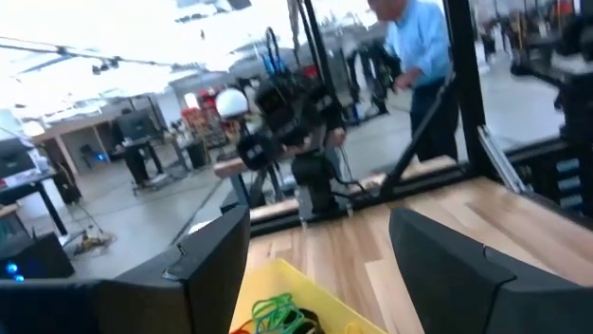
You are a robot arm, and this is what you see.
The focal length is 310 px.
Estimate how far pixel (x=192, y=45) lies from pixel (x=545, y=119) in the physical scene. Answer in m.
4.210 m.

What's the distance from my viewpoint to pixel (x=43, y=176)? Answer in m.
3.535 m.

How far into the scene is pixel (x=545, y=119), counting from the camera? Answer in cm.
276.2 cm.

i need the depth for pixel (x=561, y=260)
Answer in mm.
384 mm.

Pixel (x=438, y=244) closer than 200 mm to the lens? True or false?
True.

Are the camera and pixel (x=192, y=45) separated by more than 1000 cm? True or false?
False.

